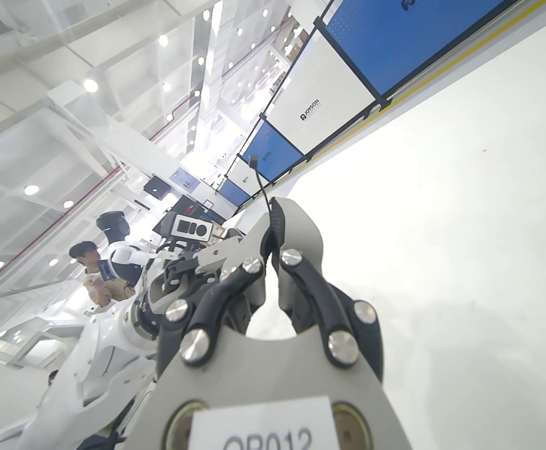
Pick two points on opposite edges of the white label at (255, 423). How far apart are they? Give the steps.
Actual span ≈ 3.2 cm
Edges: (192, 423), (333, 423)
Apparent span = 333 − 192 = 141 px
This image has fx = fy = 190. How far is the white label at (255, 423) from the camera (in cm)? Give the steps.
Depth = focal length × actual span / apparent span = 190 × 3.2 / 141 = 4.3 cm
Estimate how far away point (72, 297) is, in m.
3.963
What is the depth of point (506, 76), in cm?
25.5
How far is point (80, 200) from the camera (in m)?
3.987
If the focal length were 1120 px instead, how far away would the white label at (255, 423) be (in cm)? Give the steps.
Depth = focal length × actual span / apparent span = 1120 × 3.2 / 141 = 25.4 cm
